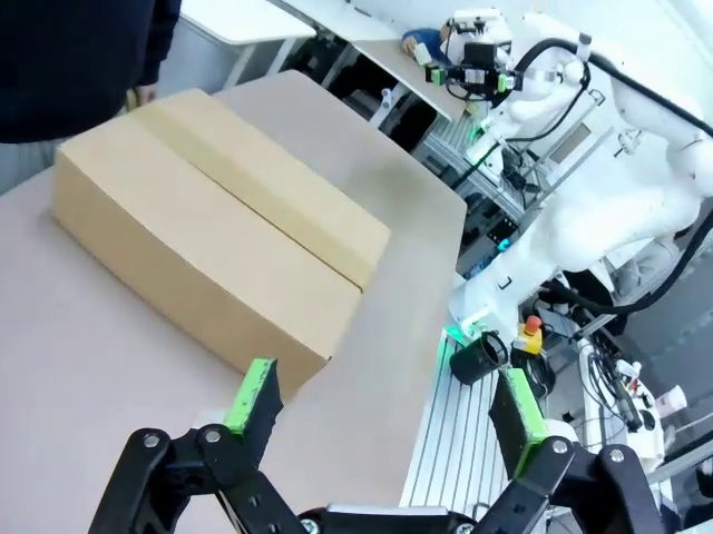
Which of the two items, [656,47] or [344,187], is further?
[656,47]

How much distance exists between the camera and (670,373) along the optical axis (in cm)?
233.9

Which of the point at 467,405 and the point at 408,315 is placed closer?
the point at 408,315

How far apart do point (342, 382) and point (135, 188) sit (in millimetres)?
324

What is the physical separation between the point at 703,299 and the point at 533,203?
5.768 feet

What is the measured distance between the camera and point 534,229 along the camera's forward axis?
31.65 inches

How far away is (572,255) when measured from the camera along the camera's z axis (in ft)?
2.29

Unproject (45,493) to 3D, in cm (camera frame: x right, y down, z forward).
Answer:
(-26.3, 18.6, 22.8)

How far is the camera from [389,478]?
0.43 meters

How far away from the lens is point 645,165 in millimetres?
2507

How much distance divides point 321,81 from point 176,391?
2768mm

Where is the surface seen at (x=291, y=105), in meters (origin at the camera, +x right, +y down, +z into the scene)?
(-0.148, -0.378, 0.850)

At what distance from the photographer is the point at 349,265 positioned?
45.5 centimetres

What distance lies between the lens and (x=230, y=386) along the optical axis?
0.40 metres

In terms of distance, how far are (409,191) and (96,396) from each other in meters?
0.74

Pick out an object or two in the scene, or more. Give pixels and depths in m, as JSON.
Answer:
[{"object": "box", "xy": [212, 228], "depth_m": 0.375}]

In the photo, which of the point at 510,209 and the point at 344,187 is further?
the point at 510,209

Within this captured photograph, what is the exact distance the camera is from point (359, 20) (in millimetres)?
1962
